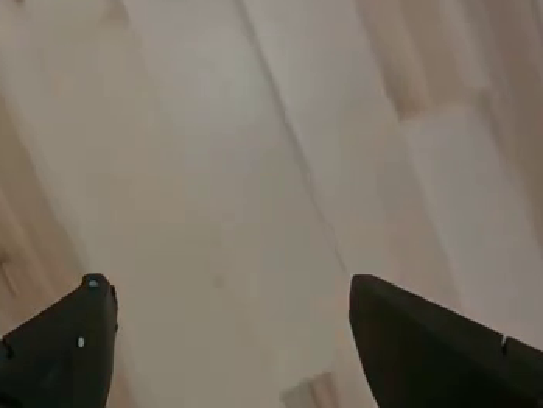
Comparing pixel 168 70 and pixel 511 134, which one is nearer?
pixel 168 70

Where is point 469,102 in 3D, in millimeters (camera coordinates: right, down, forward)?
(78, -41, 220)

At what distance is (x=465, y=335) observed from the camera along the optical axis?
0.265 ft

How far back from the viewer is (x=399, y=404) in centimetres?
9.1

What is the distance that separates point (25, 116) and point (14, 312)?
0.068 m

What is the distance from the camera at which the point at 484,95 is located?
222mm

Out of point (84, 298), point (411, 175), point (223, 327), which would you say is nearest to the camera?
point (84, 298)

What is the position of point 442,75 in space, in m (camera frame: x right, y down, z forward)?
(0.067, -0.051, 0.216)

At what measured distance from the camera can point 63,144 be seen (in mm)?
167

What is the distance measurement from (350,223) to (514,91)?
9.0cm

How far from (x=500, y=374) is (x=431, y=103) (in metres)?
0.161

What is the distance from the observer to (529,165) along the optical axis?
23.0cm

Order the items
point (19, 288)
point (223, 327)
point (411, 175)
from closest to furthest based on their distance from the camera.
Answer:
point (19, 288), point (223, 327), point (411, 175)

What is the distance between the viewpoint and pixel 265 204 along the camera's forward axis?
0.192 m

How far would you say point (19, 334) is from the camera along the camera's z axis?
71 millimetres

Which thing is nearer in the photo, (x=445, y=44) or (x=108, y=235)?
(x=108, y=235)

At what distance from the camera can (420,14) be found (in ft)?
0.694

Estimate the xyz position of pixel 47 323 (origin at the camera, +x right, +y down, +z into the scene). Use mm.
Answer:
(-36, 19, 77)

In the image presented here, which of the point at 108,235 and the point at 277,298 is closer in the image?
the point at 108,235

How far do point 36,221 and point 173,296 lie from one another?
0.056 m

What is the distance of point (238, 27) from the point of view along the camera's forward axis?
0.187 metres

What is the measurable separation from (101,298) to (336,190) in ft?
0.417

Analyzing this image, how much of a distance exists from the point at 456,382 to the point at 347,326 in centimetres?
13.1
